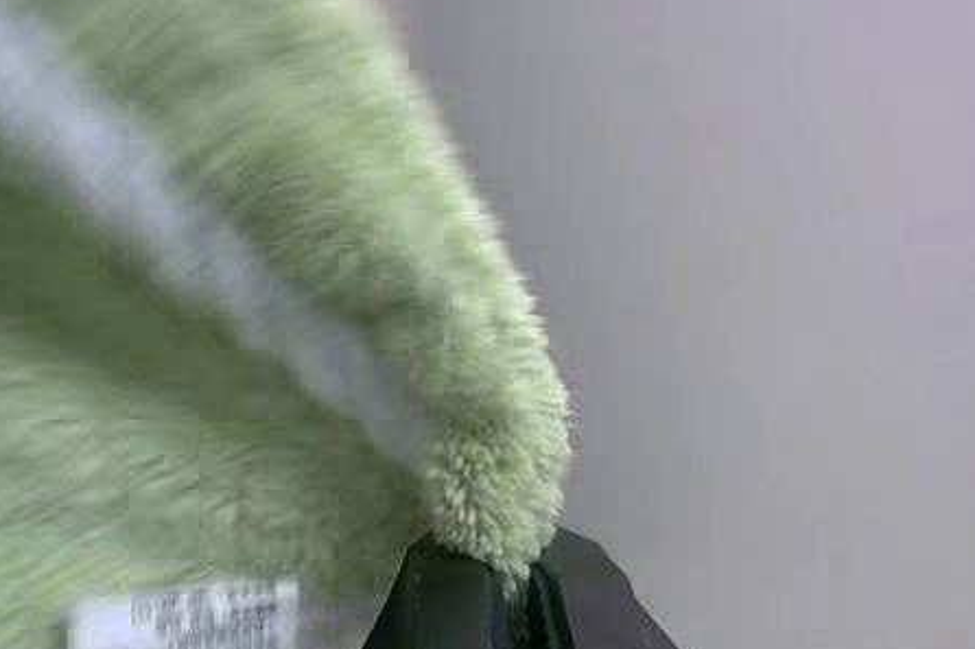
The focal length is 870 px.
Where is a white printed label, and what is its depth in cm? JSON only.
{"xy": [217, 641], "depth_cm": 9.2}
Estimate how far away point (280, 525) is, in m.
0.093
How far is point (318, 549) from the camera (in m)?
0.093
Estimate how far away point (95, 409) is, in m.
0.091
